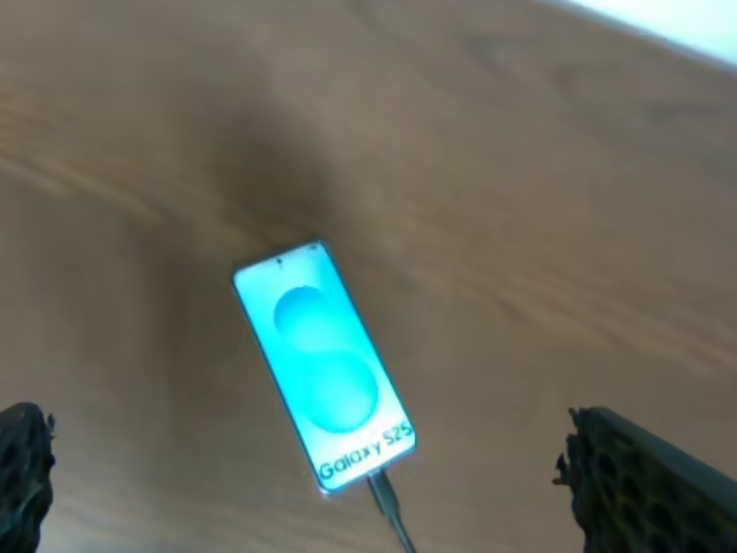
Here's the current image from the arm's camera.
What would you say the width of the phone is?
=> The phone measures 6.6 cm across.
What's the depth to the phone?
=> The phone appears at a camera distance of 34.8 cm.
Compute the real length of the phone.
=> At full length, the phone measures close to 14.3 cm.
